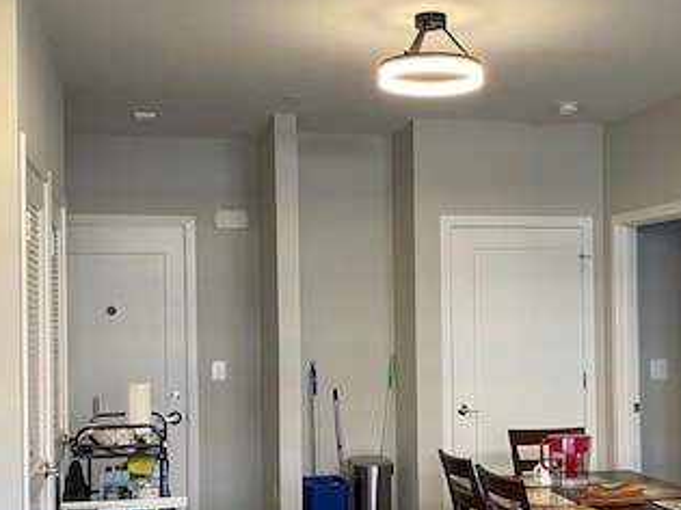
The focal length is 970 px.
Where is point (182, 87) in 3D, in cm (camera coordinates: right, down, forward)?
(-78, -82, 497)

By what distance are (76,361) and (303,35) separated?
3024 millimetres

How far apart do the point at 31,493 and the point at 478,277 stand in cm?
326

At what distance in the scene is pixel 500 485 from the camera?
3399 mm

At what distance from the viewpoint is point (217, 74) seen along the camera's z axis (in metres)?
4.72

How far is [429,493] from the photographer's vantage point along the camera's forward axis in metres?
5.73

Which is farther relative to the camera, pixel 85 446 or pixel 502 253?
pixel 502 253

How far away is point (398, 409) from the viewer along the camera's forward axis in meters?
6.16

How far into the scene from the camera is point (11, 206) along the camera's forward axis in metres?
3.06

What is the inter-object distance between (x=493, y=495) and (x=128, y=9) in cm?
228

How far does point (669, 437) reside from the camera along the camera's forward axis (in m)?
6.15

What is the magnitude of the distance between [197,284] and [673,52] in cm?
334

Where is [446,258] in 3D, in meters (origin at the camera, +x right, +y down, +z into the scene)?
(0.64, 0.02, 5.82)

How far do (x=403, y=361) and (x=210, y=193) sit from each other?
167 cm

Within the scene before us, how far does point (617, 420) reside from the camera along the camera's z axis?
5855 millimetres

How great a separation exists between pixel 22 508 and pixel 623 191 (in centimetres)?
402

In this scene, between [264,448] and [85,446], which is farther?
[264,448]

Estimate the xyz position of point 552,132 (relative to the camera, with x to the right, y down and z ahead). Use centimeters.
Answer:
(130, -75, 598)

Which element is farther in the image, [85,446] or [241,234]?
[241,234]

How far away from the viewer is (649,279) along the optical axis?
613 centimetres

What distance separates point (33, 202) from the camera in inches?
145
